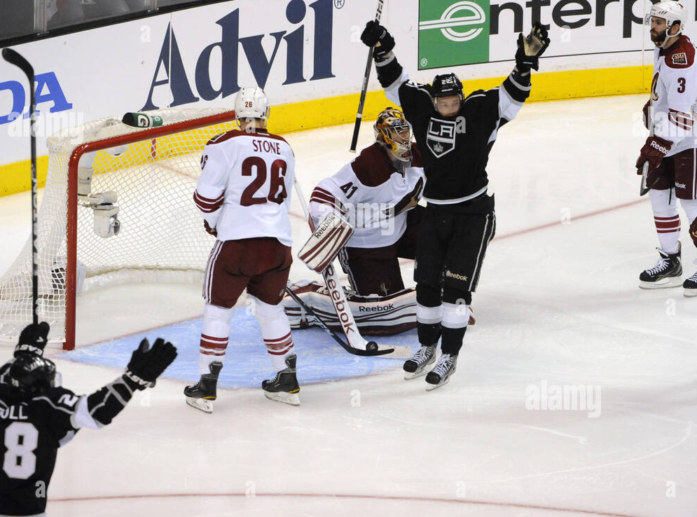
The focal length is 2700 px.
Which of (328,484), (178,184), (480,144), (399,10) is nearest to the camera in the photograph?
(328,484)

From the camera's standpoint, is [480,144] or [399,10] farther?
[399,10]

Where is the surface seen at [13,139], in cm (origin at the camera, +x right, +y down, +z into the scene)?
(-202, -72, 1632)

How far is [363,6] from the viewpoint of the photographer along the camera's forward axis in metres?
19.4

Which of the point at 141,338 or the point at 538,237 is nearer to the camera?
the point at 141,338

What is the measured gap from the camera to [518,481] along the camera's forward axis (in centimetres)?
922

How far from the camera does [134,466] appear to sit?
371 inches

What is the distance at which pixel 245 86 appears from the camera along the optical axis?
62.0ft

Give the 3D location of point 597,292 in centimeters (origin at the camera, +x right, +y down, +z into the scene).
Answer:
(124, 17, 1348)

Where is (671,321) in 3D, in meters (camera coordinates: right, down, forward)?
(1.52, 0.29, 12.68)

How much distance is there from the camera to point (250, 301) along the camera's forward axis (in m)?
13.3

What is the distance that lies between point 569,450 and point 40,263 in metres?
3.40

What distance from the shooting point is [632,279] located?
1386 cm

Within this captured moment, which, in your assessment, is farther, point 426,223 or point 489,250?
point 489,250

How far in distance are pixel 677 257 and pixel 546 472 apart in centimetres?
453

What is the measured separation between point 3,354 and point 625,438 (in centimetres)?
309

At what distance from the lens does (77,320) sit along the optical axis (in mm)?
12731

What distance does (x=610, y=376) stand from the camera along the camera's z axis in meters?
11.3

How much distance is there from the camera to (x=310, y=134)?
763 inches

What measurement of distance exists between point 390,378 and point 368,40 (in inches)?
55.8

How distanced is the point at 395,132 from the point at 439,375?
134 centimetres

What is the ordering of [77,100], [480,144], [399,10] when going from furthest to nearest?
[399,10] > [77,100] > [480,144]

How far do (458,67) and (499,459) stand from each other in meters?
10.9
